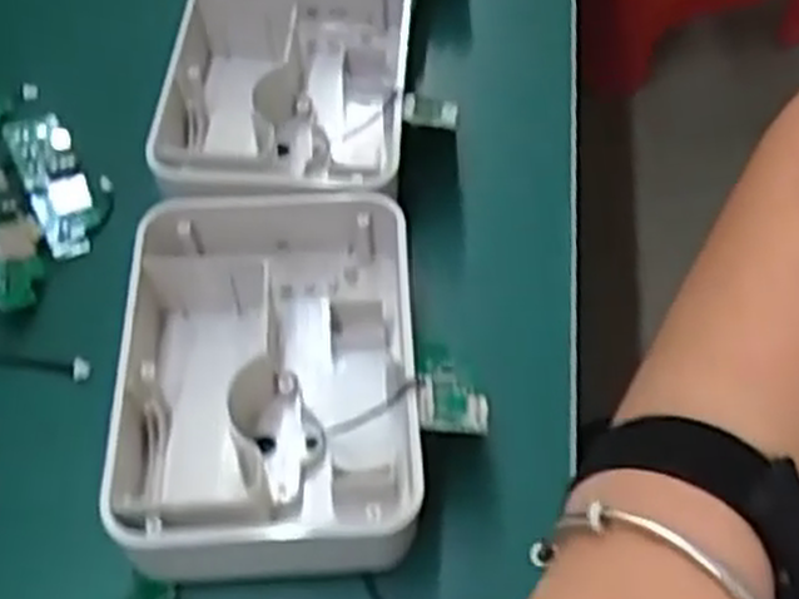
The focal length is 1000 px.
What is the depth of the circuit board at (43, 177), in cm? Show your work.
Opposite edges: (28, 118), (83, 255)
True size ≈ 6.2 cm
Size in the image = √((83 - 28)² + (255 - 118)²) = 148 px
Depth = focal length · true size / size in the image = 1000 · 6.2 / 148 = 41.9 cm
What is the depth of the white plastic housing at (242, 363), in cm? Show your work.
Opposite edges: (262, 196), (262, 578)
True size ≈ 13.6 cm
Size in the image = 578 - 196 = 382 px
Depth = focal length · true size / size in the image = 1000 · 13.6 / 382 = 35.6 cm
